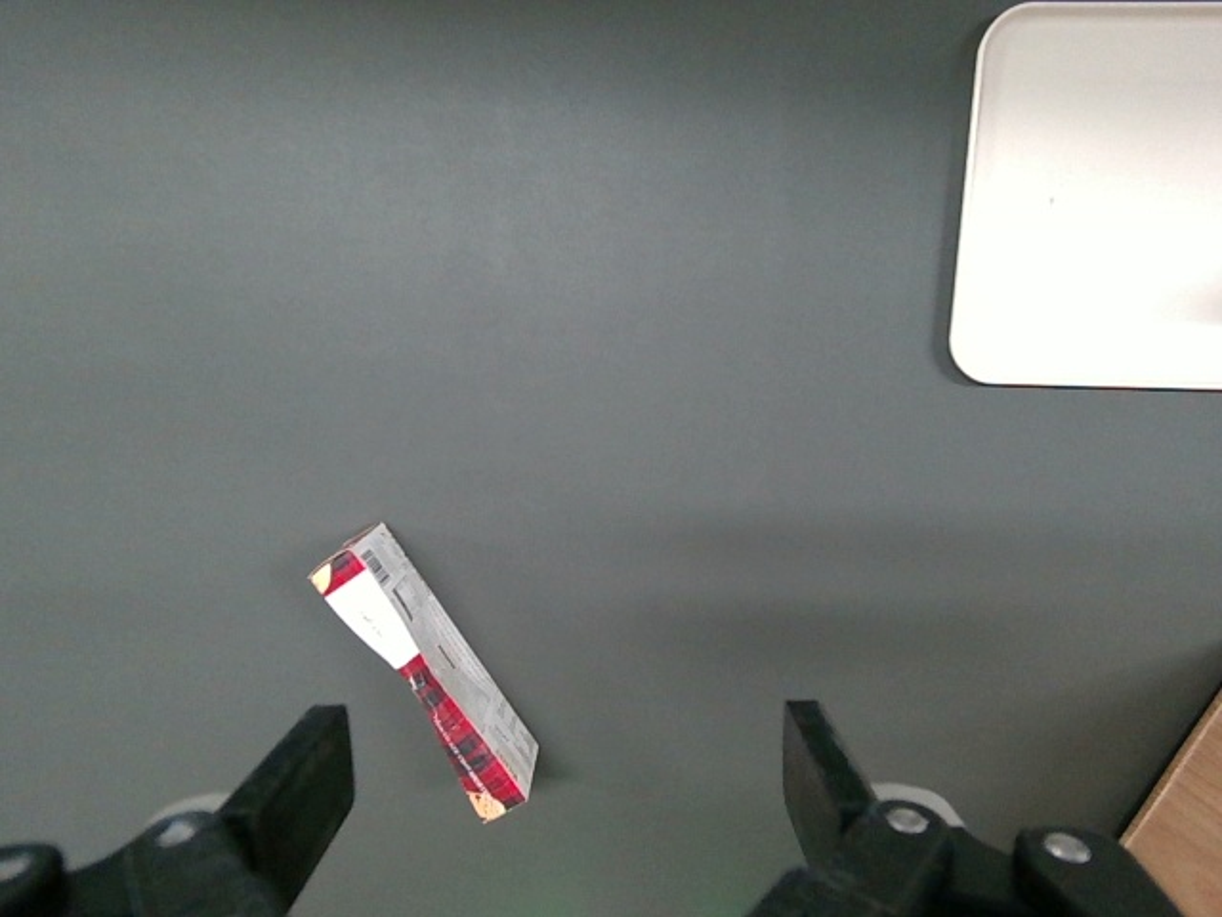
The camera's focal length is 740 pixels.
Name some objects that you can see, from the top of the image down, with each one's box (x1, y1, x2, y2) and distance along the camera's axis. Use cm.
- white plastic tray: [951, 2, 1222, 388]; 55.0 cm
- red and white box: [309, 523, 538, 821]; 53.8 cm

